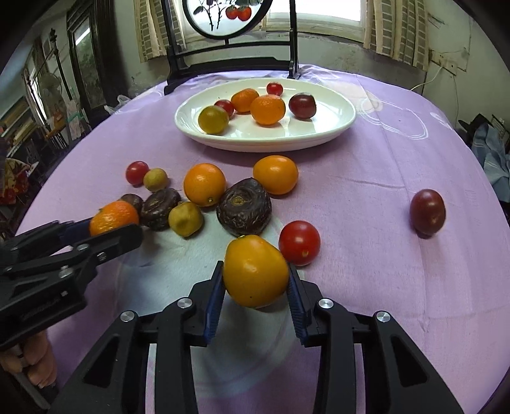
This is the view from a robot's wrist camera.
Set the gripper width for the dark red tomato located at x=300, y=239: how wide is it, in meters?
Approx. 0.027 m

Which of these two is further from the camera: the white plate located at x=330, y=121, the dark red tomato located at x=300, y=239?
The white plate

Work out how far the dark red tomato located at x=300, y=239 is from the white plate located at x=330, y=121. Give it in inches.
Approx. 8.0 in

